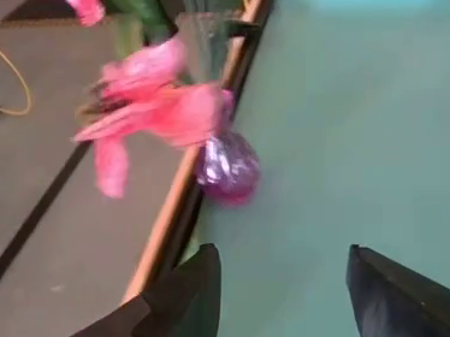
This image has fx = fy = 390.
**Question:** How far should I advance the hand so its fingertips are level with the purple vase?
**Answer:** 9.1 in ahead.

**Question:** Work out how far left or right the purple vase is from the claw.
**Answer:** It's 1.2 in to the left.

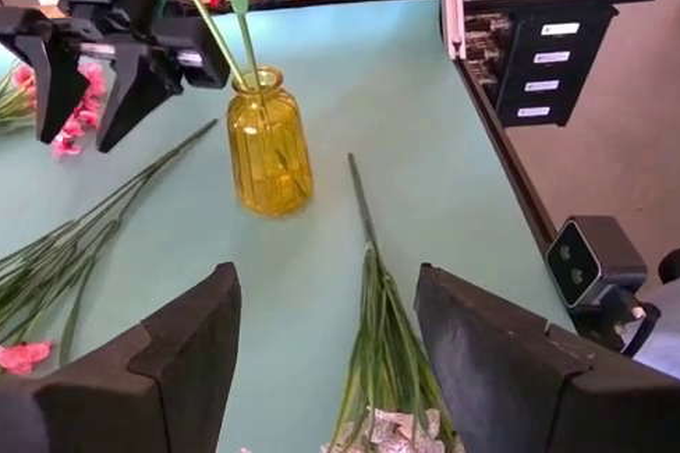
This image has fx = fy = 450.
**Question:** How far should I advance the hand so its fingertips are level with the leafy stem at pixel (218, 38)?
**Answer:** 8.9 in ahead.

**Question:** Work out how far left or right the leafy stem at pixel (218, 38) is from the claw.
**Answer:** It's 2.3 in to the left.

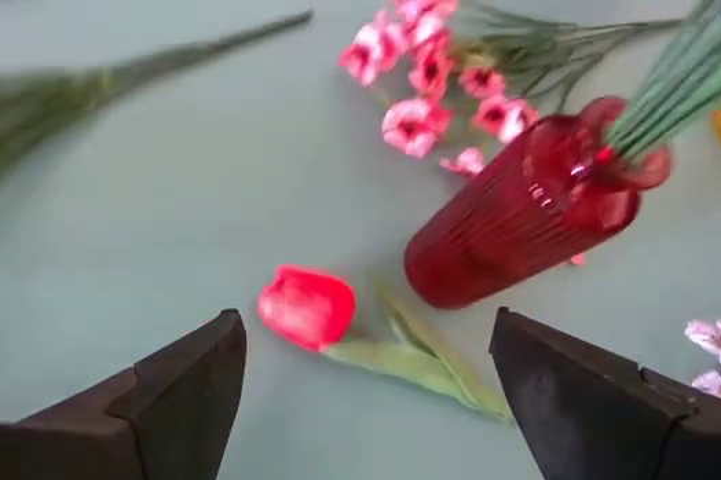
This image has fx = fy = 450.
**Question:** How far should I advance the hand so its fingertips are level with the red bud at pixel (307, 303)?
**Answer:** 3.7 in ahead.

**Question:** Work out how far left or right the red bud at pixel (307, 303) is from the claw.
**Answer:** It's 0.9 in to the left.

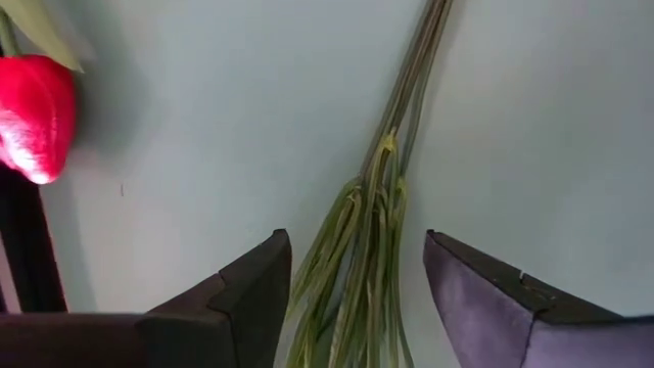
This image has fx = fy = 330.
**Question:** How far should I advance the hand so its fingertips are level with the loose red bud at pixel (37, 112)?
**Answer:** 0.7 in ahead.

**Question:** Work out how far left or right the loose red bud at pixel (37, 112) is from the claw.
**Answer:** It's 4.4 in to the left.

